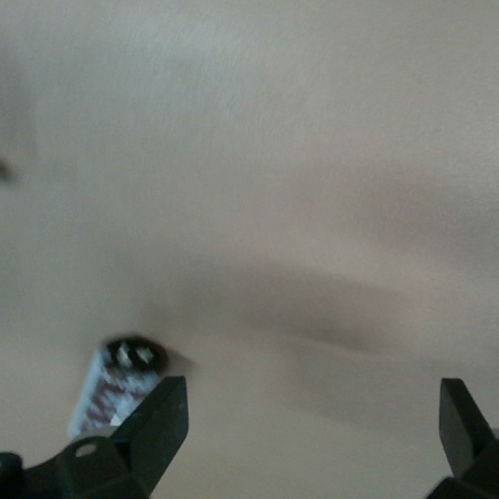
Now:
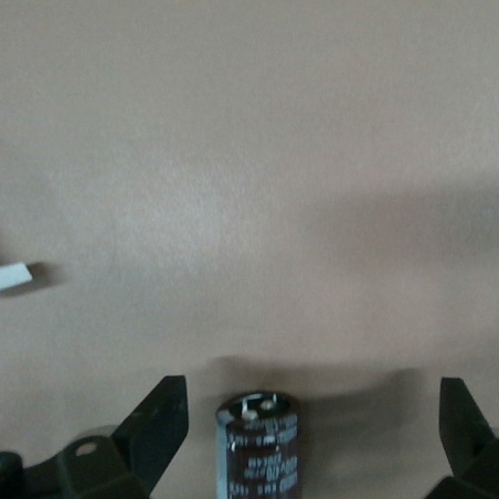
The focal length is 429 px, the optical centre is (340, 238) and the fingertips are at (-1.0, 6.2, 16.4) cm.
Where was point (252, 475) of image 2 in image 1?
[105, 402]
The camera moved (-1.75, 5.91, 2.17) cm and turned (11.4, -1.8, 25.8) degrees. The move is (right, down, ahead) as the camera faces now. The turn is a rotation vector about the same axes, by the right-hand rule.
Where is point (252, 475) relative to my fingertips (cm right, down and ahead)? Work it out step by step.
In image 1: (105, 402)
Lens distortion: small
With the camera's turn undone = (105, 402) rotated by (-11.4, 1.8, -25.8) degrees = (218, 601)
Disparity in y = 601 − 475 = 126 px
Pixels from centre = 601 − 238 = 363 px
Depth = (focal length × move down − pixels from centre × move ahead) ÷ disparity = (429 × 5.91 − 363 × 2.17) ÷ 126 = (2535.39 − 787.71) ÷ 126 = 1747.68 ÷ 126 = 13.9 cm
Right of the camera = (x − centre x) × depth ÷ focal length = (252 − 340) × 13.9 ÷ 429 = -2.9 cm
Down from the camera = (y − centre y) × depth ÷ focal length = (475 − 238) × 13.9 ÷ 429 = 7.7 cm
From the fingertips = (right, down, depth) − fingertips = (-2.9, 7.7, 13.9) − (-1.0, 6.2, 16.4) = (-1.9, 1.5, -2.5) cm
Is that point where the fingertips would close? maybe
